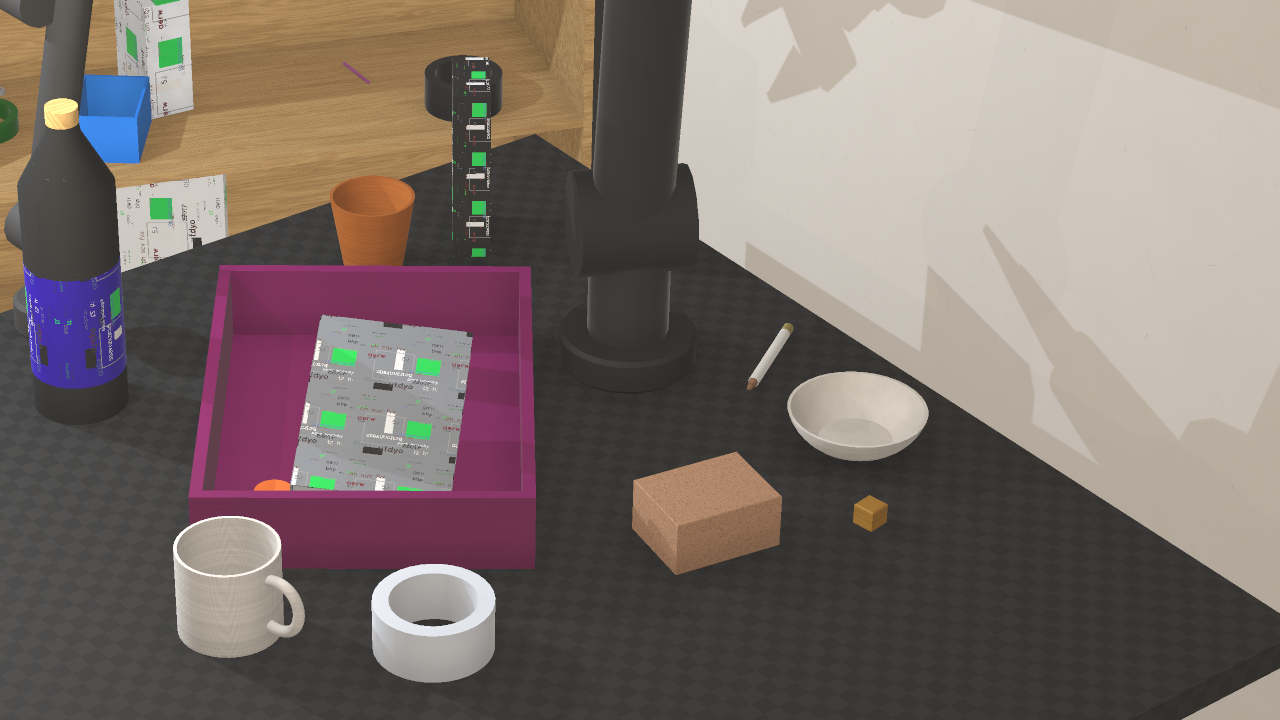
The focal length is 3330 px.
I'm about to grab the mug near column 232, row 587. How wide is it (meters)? 0.10 metres
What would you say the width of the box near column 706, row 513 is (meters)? 0.13 metres
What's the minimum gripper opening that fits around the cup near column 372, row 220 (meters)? 0.07 metres
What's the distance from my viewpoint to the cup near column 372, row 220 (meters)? 3.30 metres
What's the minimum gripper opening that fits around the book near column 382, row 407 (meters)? 0.14 metres
